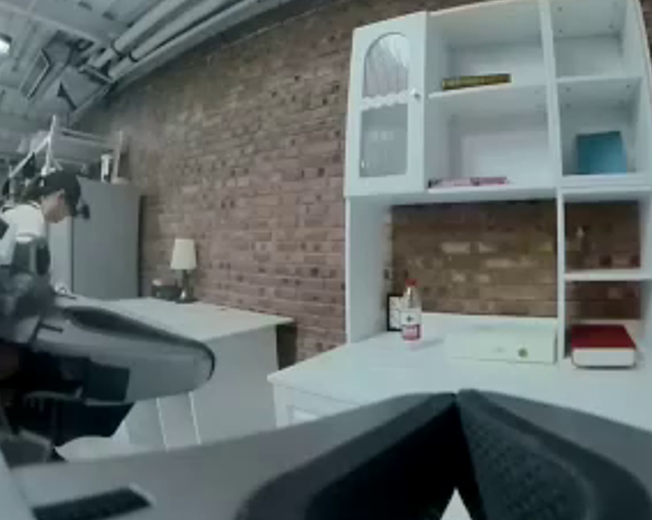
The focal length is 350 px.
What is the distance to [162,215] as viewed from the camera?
2.60 metres

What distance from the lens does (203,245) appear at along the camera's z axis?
2275 millimetres

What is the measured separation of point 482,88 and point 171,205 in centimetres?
225.5

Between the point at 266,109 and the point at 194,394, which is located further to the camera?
the point at 266,109

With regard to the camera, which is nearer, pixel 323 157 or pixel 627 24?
pixel 627 24

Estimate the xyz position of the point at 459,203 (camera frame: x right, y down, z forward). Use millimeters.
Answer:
(507, -217, 1261)

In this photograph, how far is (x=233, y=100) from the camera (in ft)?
6.94

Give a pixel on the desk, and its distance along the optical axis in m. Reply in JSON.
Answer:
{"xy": [501, 366], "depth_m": 0.851}

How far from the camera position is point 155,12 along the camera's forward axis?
201.8cm

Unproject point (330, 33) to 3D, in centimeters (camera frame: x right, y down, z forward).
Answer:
(-4.3, -118.4, 166.0)

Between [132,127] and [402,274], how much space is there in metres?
2.88

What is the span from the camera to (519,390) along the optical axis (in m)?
0.70

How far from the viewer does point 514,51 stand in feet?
3.34

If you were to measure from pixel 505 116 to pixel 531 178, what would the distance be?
258mm

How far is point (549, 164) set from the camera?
98.3 centimetres

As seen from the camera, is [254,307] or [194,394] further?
[254,307]

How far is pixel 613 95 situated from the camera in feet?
2.44

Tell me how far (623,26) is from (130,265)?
3.21 meters
